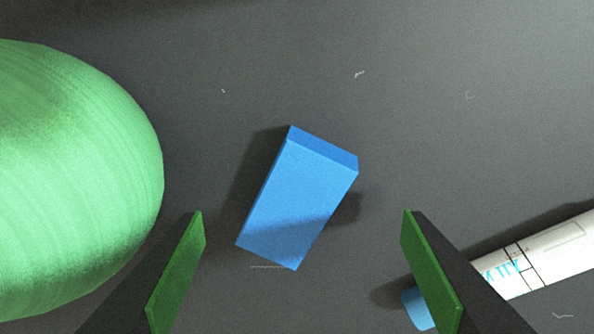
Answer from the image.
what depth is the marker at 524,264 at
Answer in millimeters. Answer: I'd say 105 mm.
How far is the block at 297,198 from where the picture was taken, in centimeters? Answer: Close to 10.3 cm.
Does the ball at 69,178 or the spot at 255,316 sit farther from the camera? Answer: The spot at 255,316 lies farther out.
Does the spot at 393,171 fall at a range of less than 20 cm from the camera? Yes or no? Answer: Yes
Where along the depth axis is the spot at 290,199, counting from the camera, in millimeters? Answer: 104 mm, roughly.
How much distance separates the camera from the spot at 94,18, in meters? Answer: Somewhere near 0.098 m.
